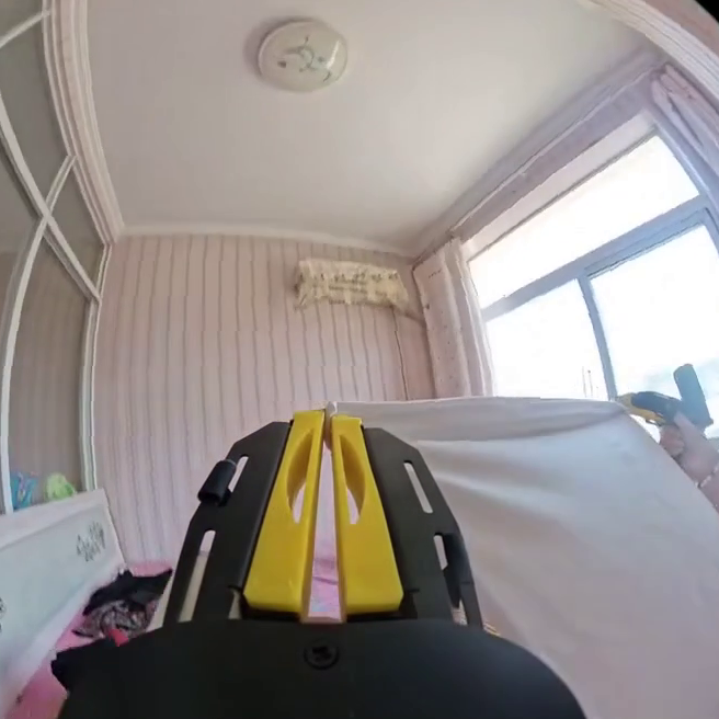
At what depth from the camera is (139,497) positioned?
1558 mm

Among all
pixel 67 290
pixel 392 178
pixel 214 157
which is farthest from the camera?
pixel 392 178

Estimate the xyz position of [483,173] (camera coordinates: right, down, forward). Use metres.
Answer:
(1.041, -1.572, 2.261)

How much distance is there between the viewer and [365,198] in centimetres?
243.1

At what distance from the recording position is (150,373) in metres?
1.863

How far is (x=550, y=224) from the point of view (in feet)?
6.945

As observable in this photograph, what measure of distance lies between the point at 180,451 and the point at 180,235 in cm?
180.9

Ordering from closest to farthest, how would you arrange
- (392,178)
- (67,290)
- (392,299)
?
1. (67,290)
2. (392,178)
3. (392,299)

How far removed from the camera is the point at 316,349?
2.446m

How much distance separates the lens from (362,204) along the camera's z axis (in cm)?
249.1

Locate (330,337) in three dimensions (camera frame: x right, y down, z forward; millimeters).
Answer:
(-237, -187, 2537)

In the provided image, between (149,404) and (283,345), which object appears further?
(283,345)

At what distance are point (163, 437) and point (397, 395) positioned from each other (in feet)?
5.990

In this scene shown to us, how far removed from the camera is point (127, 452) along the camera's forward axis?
1625 millimetres

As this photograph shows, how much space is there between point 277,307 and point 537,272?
6.913 ft

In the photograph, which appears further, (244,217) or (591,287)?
(244,217)

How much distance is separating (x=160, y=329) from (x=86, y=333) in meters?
0.565

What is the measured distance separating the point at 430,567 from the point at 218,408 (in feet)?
7.167

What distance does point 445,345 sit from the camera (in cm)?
269.8

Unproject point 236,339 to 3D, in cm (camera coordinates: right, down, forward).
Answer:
(-91.7, -17.1, 220.5)

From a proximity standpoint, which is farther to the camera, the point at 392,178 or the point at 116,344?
the point at 392,178

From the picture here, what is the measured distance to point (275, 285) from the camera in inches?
98.03

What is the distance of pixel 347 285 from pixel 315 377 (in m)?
0.879
